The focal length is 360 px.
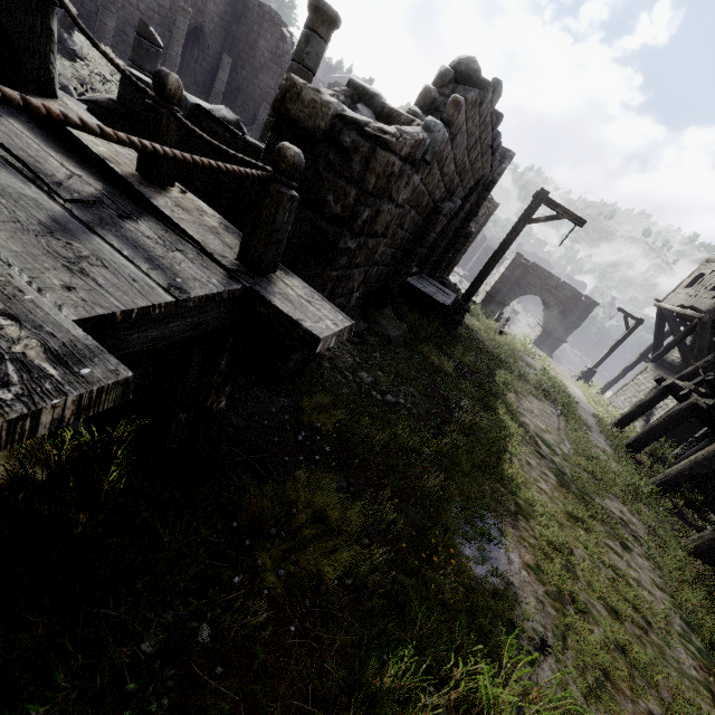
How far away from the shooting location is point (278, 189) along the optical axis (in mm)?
2166

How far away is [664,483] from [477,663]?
9.76 m

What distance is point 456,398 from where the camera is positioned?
7652 millimetres

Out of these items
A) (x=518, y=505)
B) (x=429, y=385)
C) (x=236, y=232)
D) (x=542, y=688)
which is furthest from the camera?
(x=429, y=385)

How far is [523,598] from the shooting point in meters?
3.67

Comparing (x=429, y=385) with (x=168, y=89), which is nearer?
(x=168, y=89)

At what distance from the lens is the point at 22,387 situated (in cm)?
107

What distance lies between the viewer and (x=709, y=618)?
17.7 feet

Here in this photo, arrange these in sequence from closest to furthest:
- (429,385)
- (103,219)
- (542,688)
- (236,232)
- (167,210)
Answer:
1. (103,219)
2. (167,210)
3. (236,232)
4. (542,688)
5. (429,385)

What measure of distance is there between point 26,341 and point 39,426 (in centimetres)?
33

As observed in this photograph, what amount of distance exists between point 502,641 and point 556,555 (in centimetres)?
210

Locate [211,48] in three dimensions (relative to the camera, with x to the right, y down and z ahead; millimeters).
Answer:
(-9201, -19495, 22562)

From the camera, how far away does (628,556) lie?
5613 mm

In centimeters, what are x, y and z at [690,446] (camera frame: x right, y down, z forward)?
(1360, 362, 1458)

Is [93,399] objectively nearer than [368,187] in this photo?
Yes

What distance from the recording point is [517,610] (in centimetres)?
349

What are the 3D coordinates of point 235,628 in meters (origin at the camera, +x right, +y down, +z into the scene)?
(-0.81, 1.80, 2.38)

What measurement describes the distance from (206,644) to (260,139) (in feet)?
25.7

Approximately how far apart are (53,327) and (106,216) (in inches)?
46.5

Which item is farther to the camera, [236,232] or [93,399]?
[236,232]

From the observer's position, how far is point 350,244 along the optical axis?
12.9 ft

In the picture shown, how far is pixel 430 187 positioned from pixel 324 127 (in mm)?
3989

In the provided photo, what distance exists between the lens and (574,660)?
338cm
